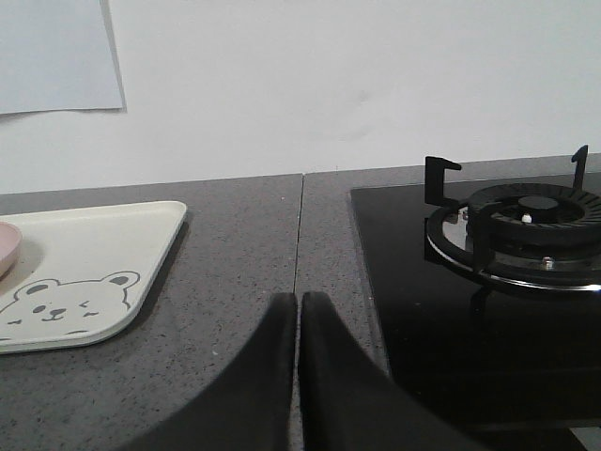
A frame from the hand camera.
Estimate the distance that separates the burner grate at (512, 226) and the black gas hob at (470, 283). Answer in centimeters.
5.7 cm.

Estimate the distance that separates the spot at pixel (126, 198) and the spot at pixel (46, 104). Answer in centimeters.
17.4 cm.

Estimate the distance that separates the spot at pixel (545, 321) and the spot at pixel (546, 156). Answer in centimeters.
44.1 cm.

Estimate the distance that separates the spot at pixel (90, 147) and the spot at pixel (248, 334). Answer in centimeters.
47.5 cm.

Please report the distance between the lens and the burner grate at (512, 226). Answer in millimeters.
367 mm.

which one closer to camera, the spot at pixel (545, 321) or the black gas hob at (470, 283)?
The spot at pixel (545, 321).

